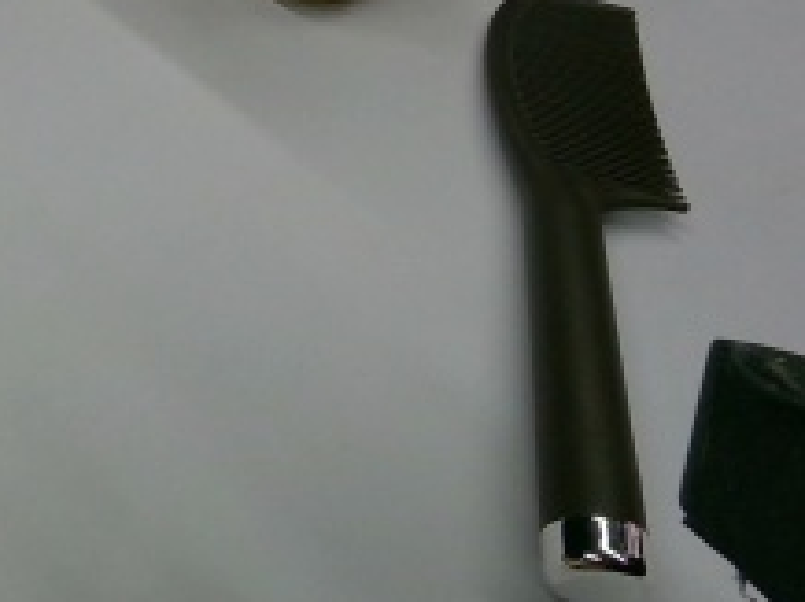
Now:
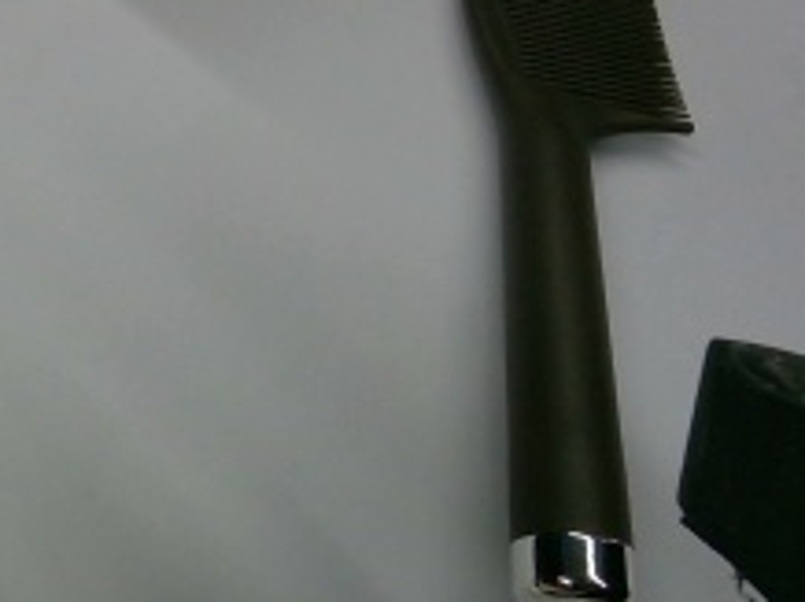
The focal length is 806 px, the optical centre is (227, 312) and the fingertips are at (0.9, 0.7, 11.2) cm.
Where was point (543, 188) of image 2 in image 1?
[562, 247]
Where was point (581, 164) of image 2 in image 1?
[595, 229]
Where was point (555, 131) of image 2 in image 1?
[572, 198]
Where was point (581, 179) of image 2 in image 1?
[595, 241]
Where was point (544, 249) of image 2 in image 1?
[565, 293]
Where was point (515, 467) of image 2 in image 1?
[542, 469]
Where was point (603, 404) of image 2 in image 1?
[618, 413]
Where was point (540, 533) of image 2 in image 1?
[568, 517]
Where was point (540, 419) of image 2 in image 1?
[565, 425]
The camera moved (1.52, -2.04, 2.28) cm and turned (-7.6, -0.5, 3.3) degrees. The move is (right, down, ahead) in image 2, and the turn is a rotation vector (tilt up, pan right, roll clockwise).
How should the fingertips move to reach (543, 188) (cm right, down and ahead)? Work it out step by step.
In image 1: (562, 247)
Lens distortion: small
With the camera's turn undone = (562, 247) rotated by (7.6, 0.5, -3.3) degrees = (570, 117)
Disparity in y = 117 - 188 = -71 px
Pixels from centre = 117 - 312 = -195 px
Depth = (focal length * move down - pixels from centre * move ahead) / disparity = (806 * (-2.04) - (-195) * 2.28) / (-71) = (-1644.24 - (-444.6)) / (-71) = -1199.64 / (-71) = 16.9 cm
Right of the camera = (x - centre x) * depth / focal length = (543 - 227) * 16.9 / 806 = 6.6 cm
Down from the camera = (y - centre y) * depth / focal length = (188 - 312) * 16.9 / 806 = -2.6 cm
From the fingertips = (right, down, depth) - fingertips = (6.6, -2.6, 16.9) - (0.9, 0.7, 11.2) = (5.7, -3.3, 5.7) cm
Would closing now pinch that exact spot? no
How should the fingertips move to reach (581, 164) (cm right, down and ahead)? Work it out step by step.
In image 1: (595, 229)
Lens distortion: small
With the camera's turn undone = (595, 229) rotated by (7.6, 0.5, -3.3) degrees = (604, 96)
Disparity in y = 96 - 164 = -68 px
Pixels from centre = 96 - 312 = -216 px
Depth = (focal length * move down - pixels from centre * move ahead) / disparity = (806 * (-2.04) - (-216) * 2.28) / (-68) = (-1644.24 - (-492.48)) / (-68) = -1151.76 / (-68) = 16.9 cm
Right of the camera = (x - centre x) * depth / focal length = (581 - 227) * 16.9 / 806 = 7.4 cm
Down from the camera = (y - centre y) * depth / focal length = (164 - 312) * 16.9 / 806 = -3.1 cm
From the fingertips = (right, down, depth) - fingertips = (7.4, -3.1, 16.9) - (0.9, 0.7, 11.2) = (6.5, -3.8, 5.7) cm
Would closing now pinch that exact spot? no
